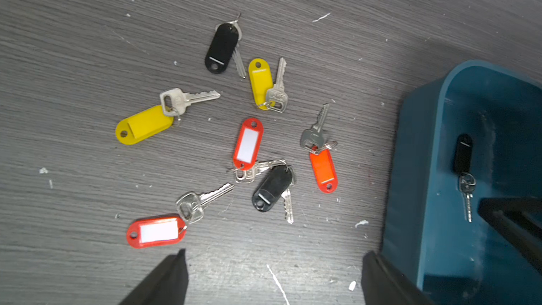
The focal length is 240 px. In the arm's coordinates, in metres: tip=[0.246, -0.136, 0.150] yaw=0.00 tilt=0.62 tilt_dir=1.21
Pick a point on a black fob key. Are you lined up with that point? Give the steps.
Black fob key: at (276, 182)
Going straight down, the gripper lands at: (233, 205)
Gap right in the picture: about 0.042 m
Gap up in the picture: about 0.021 m
Picture right, in the arm's axes = (cos(yaw), sin(yaw)) = (cos(0.00), sin(0.00)) = (1.000, 0.000)
Picture up, in the arm's axes = (-sin(yaw), cos(yaw)) = (0.000, 1.000)
Move = gap right * picture right + gap up * picture up = 0.042 * (1.000, 0.000) + 0.021 * (0.000, 1.000) = (0.042, 0.021) m
Goal = tip + move = (0.246, -0.136) + (0.042, 0.021) = (0.288, -0.115) m
Distance to move = sqrt(0.042^2 + 0.021^2) = 0.047 m
Lined up (within 0.02 m)? 0.047 >= 0.02, so no
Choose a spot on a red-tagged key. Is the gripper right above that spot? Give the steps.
Red-tagged key: at (246, 154)
Going straight down, the gripper lands at: (233, 205)
Gap right in the picture: about 0.011 m
Gap up in the picture: about 0.047 m
Picture right, in the arm's axes = (cos(yaw), sin(yaw)) = (cos(0.00), sin(0.00)) = (1.000, 0.000)
Picture up, in the arm's axes = (-sin(yaw), cos(yaw)) = (0.000, 1.000)
Move = gap right * picture right + gap up * picture up = 0.011 * (1.000, 0.000) + 0.047 * (0.000, 1.000) = (0.011, 0.047) m
Goal = tip + move = (0.246, -0.136) + (0.011, 0.047) = (0.257, -0.089) m
Distance to move = sqrt(0.011^2 + 0.047^2) = 0.048 m
Lined up (within 0.02 m)? 0.048 >= 0.02, so no
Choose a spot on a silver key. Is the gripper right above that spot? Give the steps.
Silver key: at (176, 100)
Going straight down, the gripper lands at: (233, 205)
Gap right in the picture: about -0.053 m
Gap up in the picture: about 0.092 m
Picture right, in the arm's axes = (cos(yaw), sin(yaw)) = (cos(0.00), sin(0.00)) = (1.000, 0.000)
Picture up, in the arm's axes = (-sin(yaw), cos(yaw)) = (0.000, 1.000)
Move = gap right * picture right + gap up * picture up = -0.053 * (1.000, 0.000) + 0.092 * (0.000, 1.000) = (-0.053, 0.092) m
Goal = tip + move = (0.246, -0.136) + (-0.053, 0.092) = (0.193, -0.044) m
Distance to move = sqrt((-0.053)^2 + 0.092^2) = 0.106 m
Lined up (within 0.02 m)? 0.106 >= 0.02, so no
